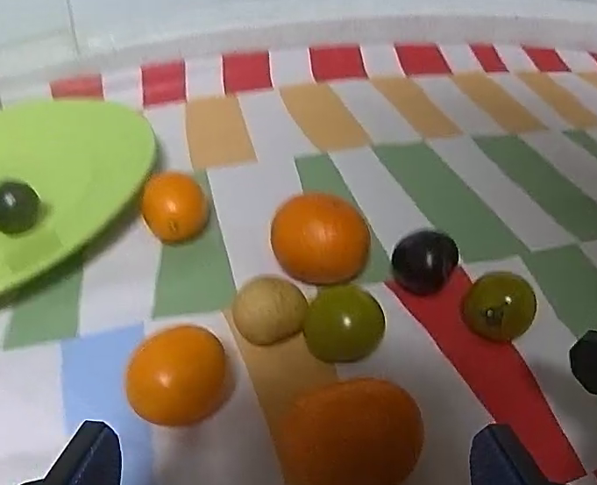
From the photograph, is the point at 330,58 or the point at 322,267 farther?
the point at 330,58

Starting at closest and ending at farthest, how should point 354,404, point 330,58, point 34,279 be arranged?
point 354,404 < point 34,279 < point 330,58

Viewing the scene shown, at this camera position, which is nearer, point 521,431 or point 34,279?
point 521,431

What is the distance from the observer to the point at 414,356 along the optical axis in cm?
19.6

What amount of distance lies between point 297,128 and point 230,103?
0.07m

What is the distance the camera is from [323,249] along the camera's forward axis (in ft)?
0.69

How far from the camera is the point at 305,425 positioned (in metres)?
0.14

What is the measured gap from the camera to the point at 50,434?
0.17 m

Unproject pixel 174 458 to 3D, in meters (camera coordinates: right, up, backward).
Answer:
(-0.041, -0.070, -0.163)

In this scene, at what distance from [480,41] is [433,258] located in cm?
33.0

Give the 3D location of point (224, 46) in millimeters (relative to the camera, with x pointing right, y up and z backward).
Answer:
(-58, 156, -406)

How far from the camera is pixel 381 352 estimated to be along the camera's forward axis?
0.649ft

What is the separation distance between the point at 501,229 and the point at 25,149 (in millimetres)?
300

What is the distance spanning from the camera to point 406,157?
12.27 inches

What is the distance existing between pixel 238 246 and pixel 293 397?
0.09 meters

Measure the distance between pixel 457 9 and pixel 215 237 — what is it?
1.084ft

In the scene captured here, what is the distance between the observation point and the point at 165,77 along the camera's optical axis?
39.5 centimetres

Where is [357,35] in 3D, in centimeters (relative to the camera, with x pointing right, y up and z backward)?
(4.9, 17.4, -42.7)

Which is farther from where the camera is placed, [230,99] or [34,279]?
[230,99]

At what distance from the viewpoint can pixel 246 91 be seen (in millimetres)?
395

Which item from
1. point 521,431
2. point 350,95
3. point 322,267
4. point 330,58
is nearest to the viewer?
point 521,431

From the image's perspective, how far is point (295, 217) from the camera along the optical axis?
214mm

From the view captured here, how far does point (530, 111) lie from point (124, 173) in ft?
0.95
